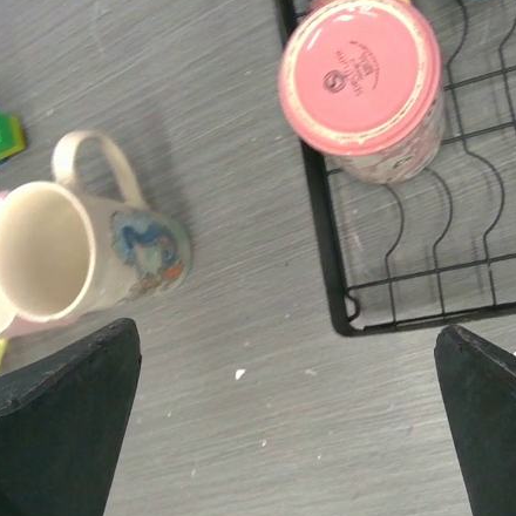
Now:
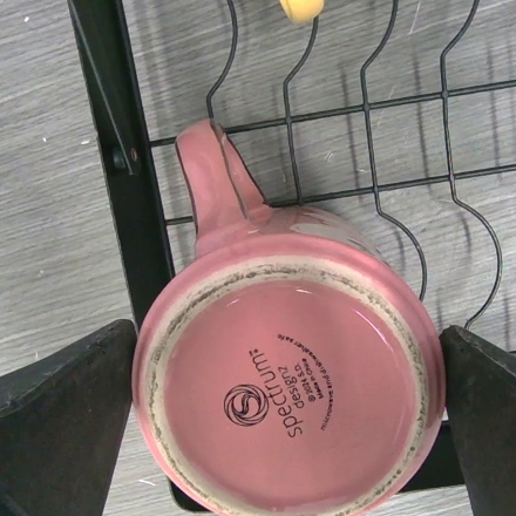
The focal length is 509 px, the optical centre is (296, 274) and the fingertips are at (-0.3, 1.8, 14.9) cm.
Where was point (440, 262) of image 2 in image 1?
out of view
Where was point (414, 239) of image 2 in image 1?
[498, 176]
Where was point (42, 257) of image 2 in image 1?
[249, 212]
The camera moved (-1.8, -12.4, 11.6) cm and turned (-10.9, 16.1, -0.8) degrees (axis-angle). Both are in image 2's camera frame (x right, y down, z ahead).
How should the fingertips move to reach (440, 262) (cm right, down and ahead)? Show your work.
In image 1: out of view, so can't triangulate
Depth by eye ~ 26.6 cm
Right of the camera = (x - centre x) * depth / focal length = (440 - 296) * 26.6 / 509 = 7.5 cm
Down from the camera = (y - centre y) * depth / focal length = (262 - 274) * 26.6 / 509 = -0.6 cm
Offset = (right, down, depth) - fingertips = (7.5, -0.6, 26.6) - (-0.3, 1.8, 14.9) = (7.8, -2.4, 11.7) cm
Between the fingers? no
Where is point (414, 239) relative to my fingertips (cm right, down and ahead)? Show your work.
In image 1: (498, 176)
Lens distortion: small
With the camera's turn undone = (498, 176) rotated by (10.9, -16.1, 0.8) degrees = (353, 83)
Disparity in y = 83 - 239 = -156 px
Pixels from centre = 83 - 274 = -191 px
Depth = (focal length * move down - pixels from centre * move ahead) / disparity = (509 * (-12.4) - (-191) * 11.6) / (-156) = (-6311.6 - (-2215.6)) / (-156) = -4096 / (-156) = 26.3 cm
Right of the camera = (x - centre x) * depth / focal length = (414 - 296) * 26.3 / 509 = 6.1 cm
Down from the camera = (y - centre y) * depth / focal length = (239 - 274) * 26.3 / 509 = -1.8 cm
Offset = (right, down, depth) - fingertips = (6.1, -1.8, 26.3) - (-0.3, 1.8, 14.9) = (6.4, -3.6, 11.4) cm
Between the fingers? no
